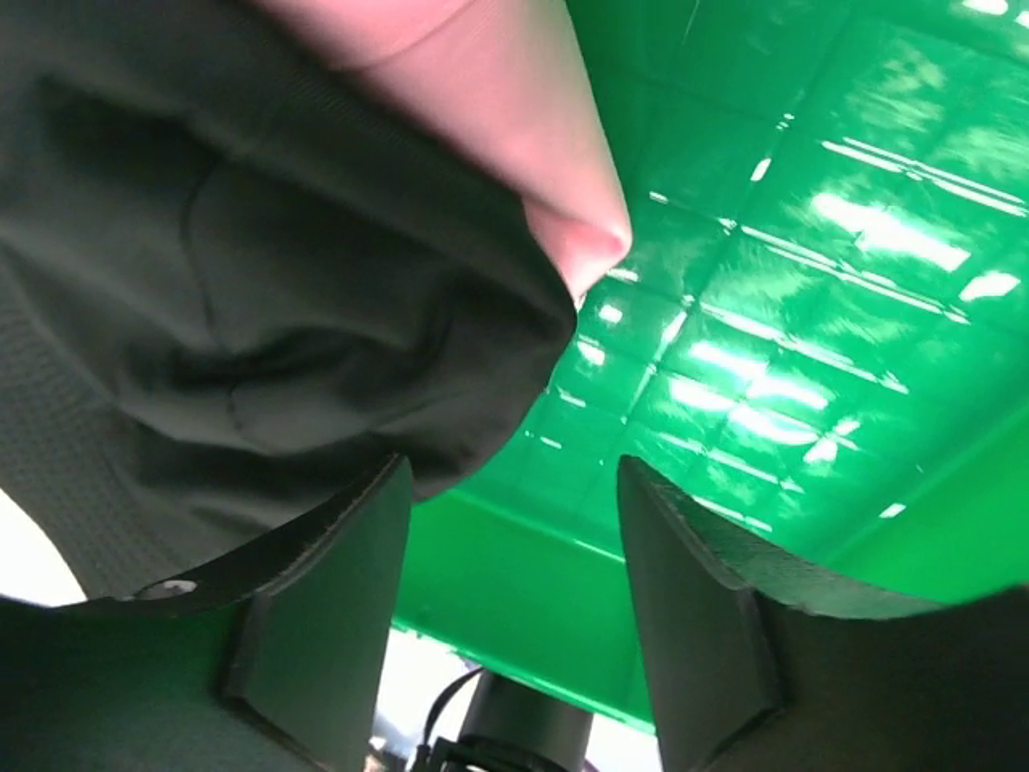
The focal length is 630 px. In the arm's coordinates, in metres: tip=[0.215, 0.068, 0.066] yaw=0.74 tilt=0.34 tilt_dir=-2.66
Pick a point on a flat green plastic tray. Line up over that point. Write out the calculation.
Flat green plastic tray: pixel (772, 320)
Spot straight below the gripper: (540, 402)
Offset right in the image ≈ 0.053 m
Offset up in the image ≈ 0.014 m
Image right, in the arm's axes = (cos(yaw), sin(yaw)) = (cos(0.74), sin(0.74)) = (0.738, 0.674)
Image up, in the arm's axes = (-sin(yaw), cos(yaw)) = (-0.674, 0.738)
Move = offset right × image right + offset up × image up = 0.053 × (0.738, 0.674) + 0.014 × (-0.674, 0.738) = (0.030, 0.046) m
New position = tip + move = (0.215, 0.068) + (0.030, 0.046) = (0.245, 0.114) m
Length of the move = √(0.030² + 0.046²) = 0.055 m
Already lined up (within 0.02 m)? 0.055 ≥ 0.02, so no
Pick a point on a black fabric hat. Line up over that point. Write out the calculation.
Black fabric hat: pixel (243, 272)
Spot straight below the gripper: (540, 402)
Offset right in the image ≈ -0.057 m
Offset up in the image ≈ 0.045 m
Image right, in the arm's axes = (cos(yaw), sin(yaw)) = (cos(0.74), sin(0.74)) = (0.738, 0.674)
Image up, in the arm's axes = (-sin(yaw), cos(yaw)) = (-0.674, 0.738)
Move = offset right × image right + offset up × image up = -0.057 × (0.738, 0.674) + 0.045 × (-0.674, 0.738) = (-0.072, -0.005) m
New position = tip + move = (0.215, 0.068) + (-0.072, -0.005) = (0.143, 0.063) m
Length of the move = √((-0.072)² + (-0.005)²) = 0.072 m
Already lined up (within 0.02 m)? 0.072 ≥ 0.02, so no
